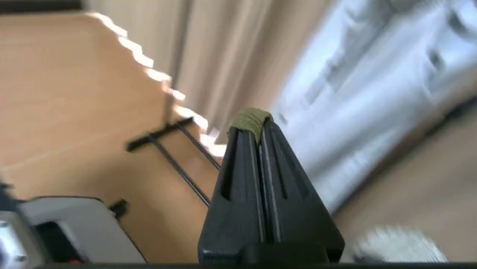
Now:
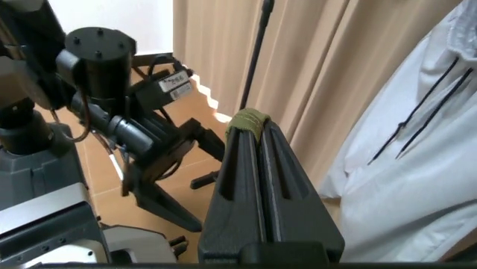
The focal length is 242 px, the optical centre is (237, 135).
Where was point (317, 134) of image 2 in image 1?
[255, 88]
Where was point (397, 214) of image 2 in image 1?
[330, 148]
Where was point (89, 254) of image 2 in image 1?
[4, 225]
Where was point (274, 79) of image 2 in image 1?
[211, 31]
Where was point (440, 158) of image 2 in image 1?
[366, 94]
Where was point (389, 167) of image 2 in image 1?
[323, 108]
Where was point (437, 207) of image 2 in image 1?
[363, 136]
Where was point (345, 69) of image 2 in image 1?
[282, 21]
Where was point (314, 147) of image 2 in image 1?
[252, 101]
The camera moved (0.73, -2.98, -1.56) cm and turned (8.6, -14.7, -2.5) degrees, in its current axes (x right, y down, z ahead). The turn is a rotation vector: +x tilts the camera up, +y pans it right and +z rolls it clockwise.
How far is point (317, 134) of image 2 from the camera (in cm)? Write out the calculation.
Same point in image 1: (255, 88)
Lens distortion: small
With the camera's turn undone = (255, 88) rotated by (-8.6, 14.7, 2.5) degrees = (321, 126)
Disparity in y = 126 - 134 = -8 px, too small to triangulate
Depth ≈ 89.7 cm
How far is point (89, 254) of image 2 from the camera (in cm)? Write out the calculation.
Same point in image 1: (4, 225)
Lens distortion: too large to triangulate
Depth ≈ 39.8 cm
